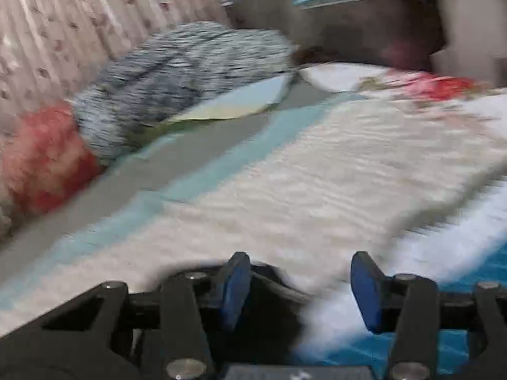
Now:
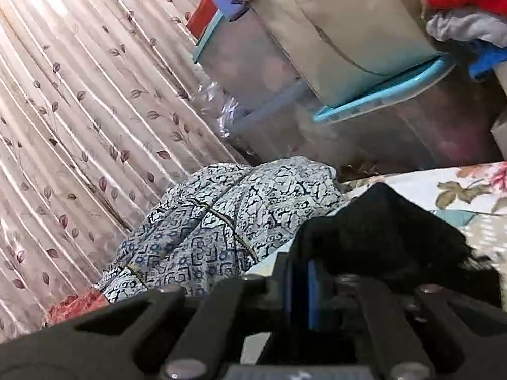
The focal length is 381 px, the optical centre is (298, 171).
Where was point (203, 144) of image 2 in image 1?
[204, 6]
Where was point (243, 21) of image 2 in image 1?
out of view
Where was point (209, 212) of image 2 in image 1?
[180, 54]
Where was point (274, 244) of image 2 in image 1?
[222, 94]
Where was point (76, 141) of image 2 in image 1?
out of view
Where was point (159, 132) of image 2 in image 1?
out of view
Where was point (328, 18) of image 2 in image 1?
out of view
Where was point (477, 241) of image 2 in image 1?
[358, 116]
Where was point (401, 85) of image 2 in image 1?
out of view
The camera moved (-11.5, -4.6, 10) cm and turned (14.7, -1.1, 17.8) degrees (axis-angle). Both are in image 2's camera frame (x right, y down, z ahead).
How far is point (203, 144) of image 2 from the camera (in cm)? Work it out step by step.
In image 1: (204, 6)
Lens distortion: too large to triangulate
Estimated depth ≈ 138.1 cm
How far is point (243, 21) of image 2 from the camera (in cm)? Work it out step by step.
In image 1: out of view, so can't triangulate
Estimated depth ≈ 93.2 cm
